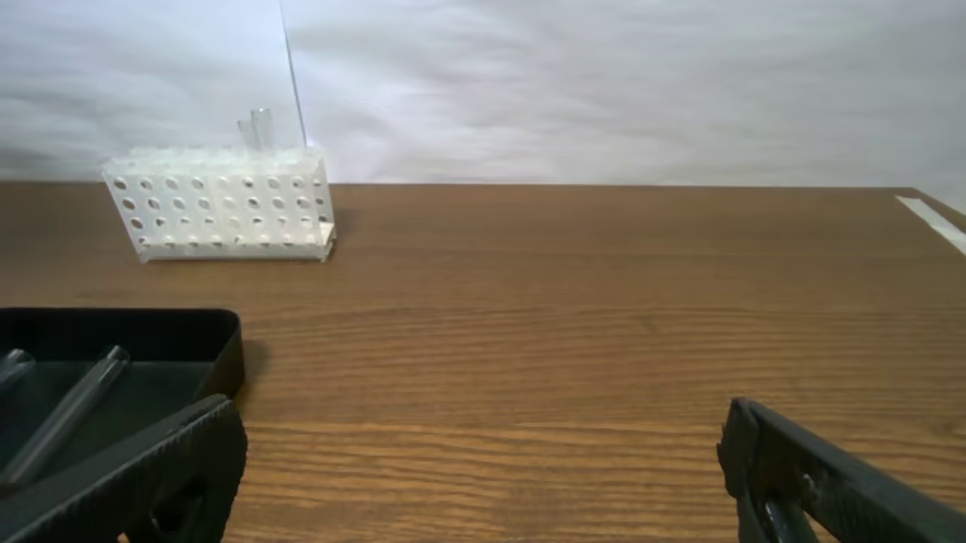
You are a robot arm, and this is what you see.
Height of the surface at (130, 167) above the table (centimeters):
9
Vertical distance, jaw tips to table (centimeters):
17
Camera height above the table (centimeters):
25
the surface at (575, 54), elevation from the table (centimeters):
15
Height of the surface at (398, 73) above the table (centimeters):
13
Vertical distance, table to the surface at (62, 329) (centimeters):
3
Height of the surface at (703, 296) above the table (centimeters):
0
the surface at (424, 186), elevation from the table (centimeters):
0
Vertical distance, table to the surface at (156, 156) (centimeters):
9
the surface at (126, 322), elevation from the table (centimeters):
3
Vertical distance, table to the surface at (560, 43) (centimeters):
17
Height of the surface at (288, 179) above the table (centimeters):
8
